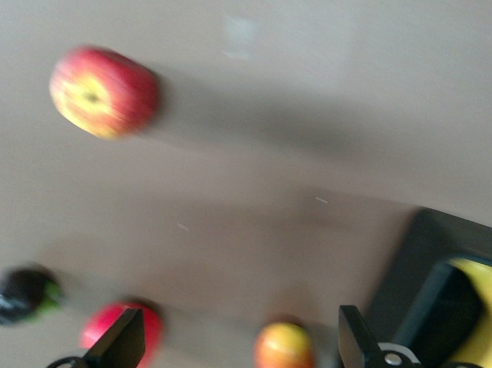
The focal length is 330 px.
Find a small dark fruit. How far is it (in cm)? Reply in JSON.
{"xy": [23, 292], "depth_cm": 36.1}
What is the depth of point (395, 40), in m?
0.258
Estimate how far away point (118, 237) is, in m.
0.362
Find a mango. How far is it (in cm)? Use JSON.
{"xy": [284, 356], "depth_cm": 33.2}
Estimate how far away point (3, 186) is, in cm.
36.0
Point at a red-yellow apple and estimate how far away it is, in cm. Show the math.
Location: (102, 92)
Endpoints: (85, 131), (122, 56)
Span in the image = √((122 - 85)² + (131 - 56)²) = 84 px
Physical span ≈ 6.6 cm
Depth = focal length × physical span / span in the image = 330 × 6.6 / 84 = 25.9 cm
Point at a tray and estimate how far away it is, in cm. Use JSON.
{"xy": [432, 262], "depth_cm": 23.0}
